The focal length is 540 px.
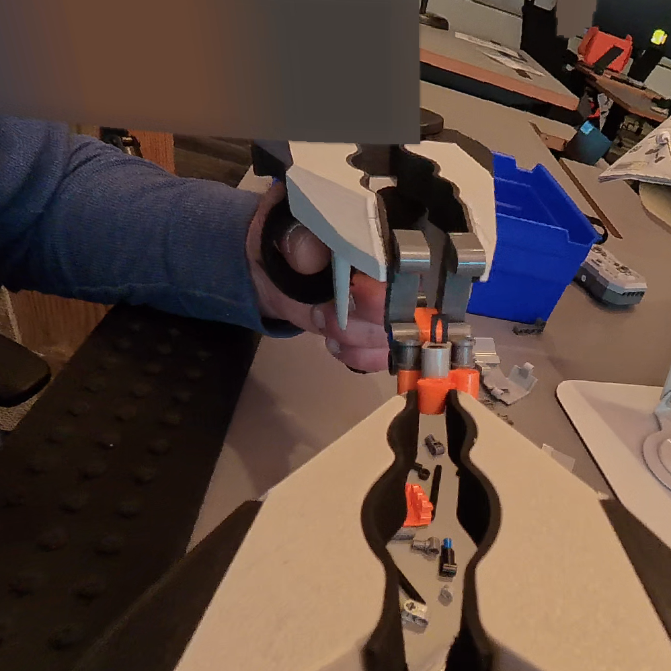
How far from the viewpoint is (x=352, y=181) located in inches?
7.24

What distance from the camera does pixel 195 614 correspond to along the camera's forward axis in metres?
0.071

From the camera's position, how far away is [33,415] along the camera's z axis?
12.37 inches

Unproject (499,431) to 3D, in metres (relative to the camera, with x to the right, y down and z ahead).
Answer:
(0.035, 0.020, 0.107)

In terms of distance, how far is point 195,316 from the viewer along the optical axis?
39.6 cm

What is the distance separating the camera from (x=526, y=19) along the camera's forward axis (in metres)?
4.515

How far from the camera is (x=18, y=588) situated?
0.749 ft

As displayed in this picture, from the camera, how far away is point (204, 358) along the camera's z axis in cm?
37.7

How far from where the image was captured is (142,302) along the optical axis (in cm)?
40.1

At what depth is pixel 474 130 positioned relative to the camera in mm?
1360
